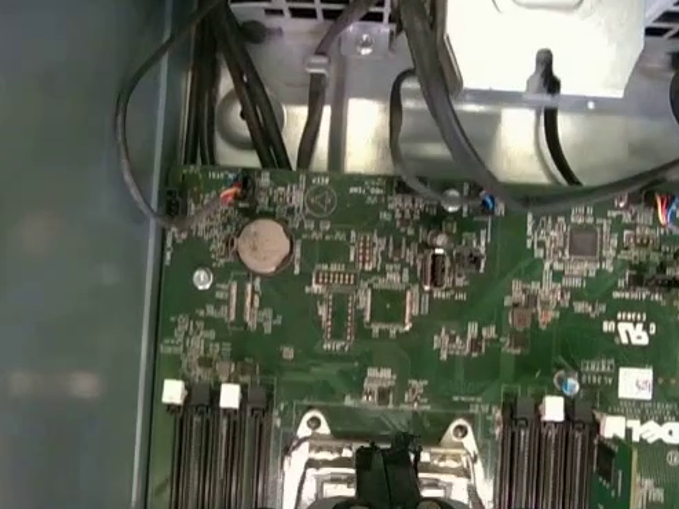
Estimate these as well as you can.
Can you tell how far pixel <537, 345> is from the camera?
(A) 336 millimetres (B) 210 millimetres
(B)
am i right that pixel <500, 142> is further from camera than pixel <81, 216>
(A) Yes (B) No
(A)
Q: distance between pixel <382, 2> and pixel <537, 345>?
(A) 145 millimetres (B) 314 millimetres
(A)
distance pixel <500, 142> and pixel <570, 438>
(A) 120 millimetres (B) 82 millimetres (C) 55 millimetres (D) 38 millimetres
(A)
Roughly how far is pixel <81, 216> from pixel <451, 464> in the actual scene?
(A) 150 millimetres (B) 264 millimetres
(A)
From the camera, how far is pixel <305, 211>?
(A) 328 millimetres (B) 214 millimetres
(B)
